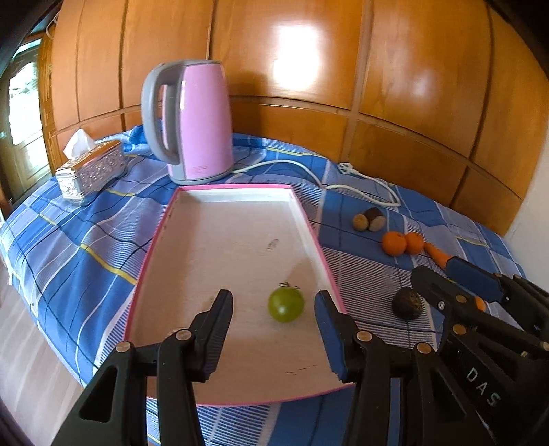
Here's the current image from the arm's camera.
Query: What's the z-distance of pixel <205, 69> from the camera?
Result: About 25 cm.
Query: i need the depth for pixel <186, 165>
Result: About 35 cm from the camera.
Query: What's the distance between pixel <276, 105> and pixel <205, 69>?
Result: The distance is about 24 cm.
Query: Between pixel <333, 249> and pixel <262, 93>, what's closest to the camera?
Result: Pixel <333, 249> is in front.
Query: Need depth of pixel <276, 105> from the camera.
Result: Depth: 45 cm.
